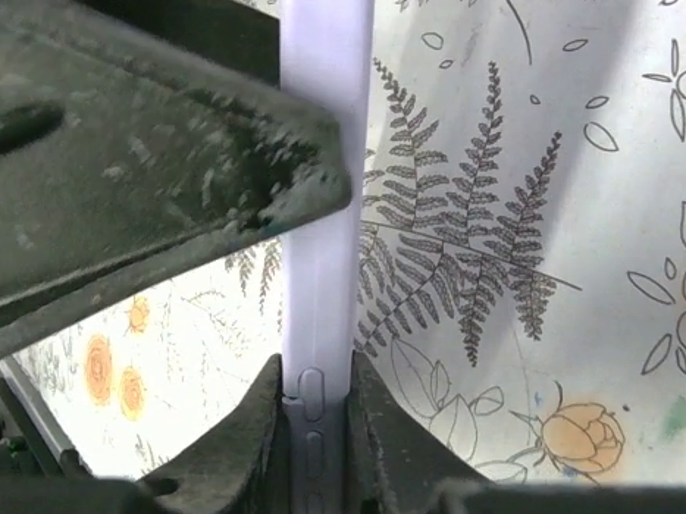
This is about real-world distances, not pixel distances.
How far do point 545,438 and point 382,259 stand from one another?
0.228 ft

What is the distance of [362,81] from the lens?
8.5 cm

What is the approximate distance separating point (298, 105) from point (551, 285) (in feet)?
0.31

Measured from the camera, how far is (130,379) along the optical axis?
0.31 m

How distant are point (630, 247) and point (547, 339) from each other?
0.03 m

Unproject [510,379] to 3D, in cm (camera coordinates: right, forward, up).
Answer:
(4.2, 15.8, -3.1)

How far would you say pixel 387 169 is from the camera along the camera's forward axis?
193 millimetres

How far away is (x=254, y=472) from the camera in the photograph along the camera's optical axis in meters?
0.08

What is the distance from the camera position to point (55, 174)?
0.256ft

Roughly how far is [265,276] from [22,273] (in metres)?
0.15

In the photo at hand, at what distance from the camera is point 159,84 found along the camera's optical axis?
75 millimetres

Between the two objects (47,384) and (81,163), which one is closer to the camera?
(81,163)

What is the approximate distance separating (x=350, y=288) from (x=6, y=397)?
41.3 centimetres

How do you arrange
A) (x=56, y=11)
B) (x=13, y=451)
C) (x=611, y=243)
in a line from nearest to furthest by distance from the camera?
(x=56, y=11)
(x=611, y=243)
(x=13, y=451)

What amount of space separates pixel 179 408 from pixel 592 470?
7.16 inches

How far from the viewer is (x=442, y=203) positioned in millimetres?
177

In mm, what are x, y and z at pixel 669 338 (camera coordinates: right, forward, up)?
(68, 133, -17)

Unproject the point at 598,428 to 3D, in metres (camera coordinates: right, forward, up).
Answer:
(0.057, 0.141, -0.038)

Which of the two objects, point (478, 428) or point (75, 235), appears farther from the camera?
point (478, 428)

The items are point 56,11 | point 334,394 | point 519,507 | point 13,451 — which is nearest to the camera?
point 519,507

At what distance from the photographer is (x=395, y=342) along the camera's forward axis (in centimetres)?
18.6

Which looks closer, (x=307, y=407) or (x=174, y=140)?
(x=174, y=140)

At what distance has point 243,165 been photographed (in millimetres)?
80
